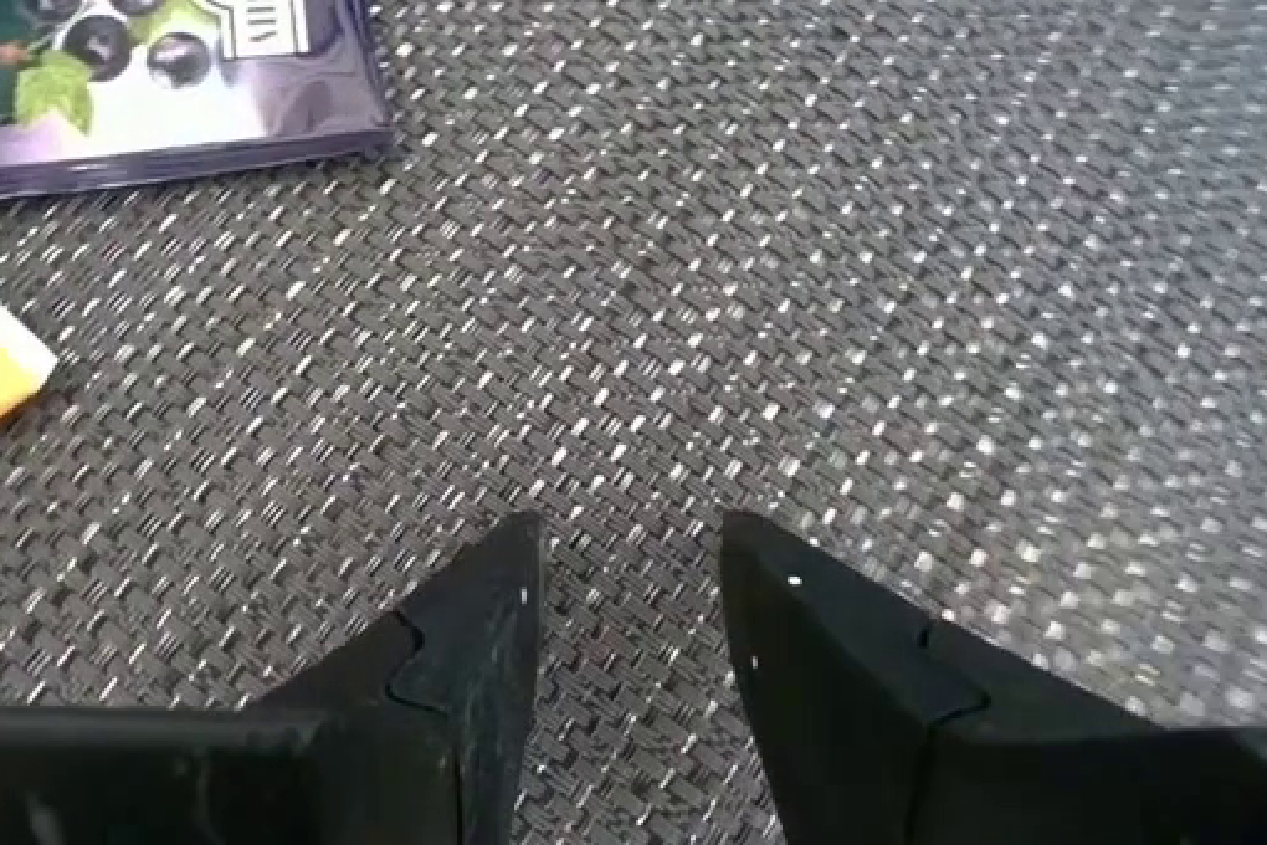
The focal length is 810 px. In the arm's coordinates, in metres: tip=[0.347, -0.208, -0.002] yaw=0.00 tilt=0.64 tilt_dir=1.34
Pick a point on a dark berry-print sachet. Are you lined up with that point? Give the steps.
Dark berry-print sachet: at (152, 50)
Spot straight below the gripper: (588, 554)
Offset right in the picture: about -0.069 m
Offset up in the picture: about 0.076 m
Picture right, in the arm's axes = (cos(yaw), sin(yaw)) = (cos(0.00), sin(0.00)) = (1.000, 0.000)
Picture up, in the arm's axes = (-sin(yaw), cos(yaw)) = (0.000, 1.000)
Move = offset right * picture right + offset up * picture up = -0.069 * (1.000, 0.000) + 0.076 * (0.000, 1.000) = (-0.069, 0.076) m
New position = tip + move = (0.347, -0.208) + (-0.069, 0.076) = (0.278, -0.132) m
Length of the move = sqrt((-0.069)^2 + 0.076^2) = 0.103 m
Lined up (within 0.02 m)? 0.103 >= 0.02, so no
